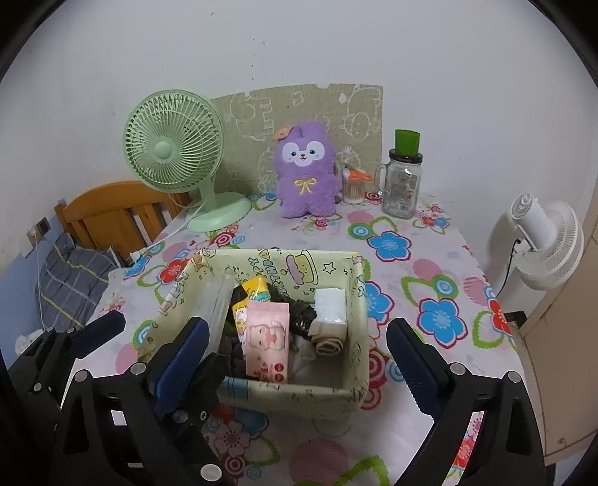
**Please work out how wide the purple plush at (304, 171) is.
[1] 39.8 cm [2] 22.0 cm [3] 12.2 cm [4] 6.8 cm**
[3] 12.2 cm

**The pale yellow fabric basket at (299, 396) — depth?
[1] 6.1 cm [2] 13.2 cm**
[2] 13.2 cm

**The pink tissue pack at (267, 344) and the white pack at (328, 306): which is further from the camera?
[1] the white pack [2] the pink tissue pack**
[1] the white pack

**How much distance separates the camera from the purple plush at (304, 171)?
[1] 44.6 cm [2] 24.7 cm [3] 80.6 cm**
[1] 44.6 cm

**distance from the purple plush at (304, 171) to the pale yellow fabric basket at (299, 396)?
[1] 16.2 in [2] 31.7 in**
[1] 16.2 in

